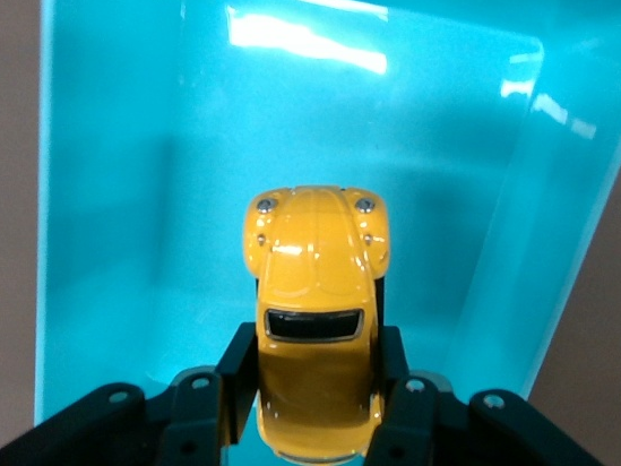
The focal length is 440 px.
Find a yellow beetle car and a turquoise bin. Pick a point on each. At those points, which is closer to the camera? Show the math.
Yellow beetle car: at (316, 240), depth ≈ 13.5 cm
Turquoise bin: at (227, 61), depth ≈ 27.6 cm
Comparison: 13.5 < 27.6
Closer: yellow beetle car
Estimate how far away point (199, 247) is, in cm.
31.3
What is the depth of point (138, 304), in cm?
30.7
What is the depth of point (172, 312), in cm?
32.9
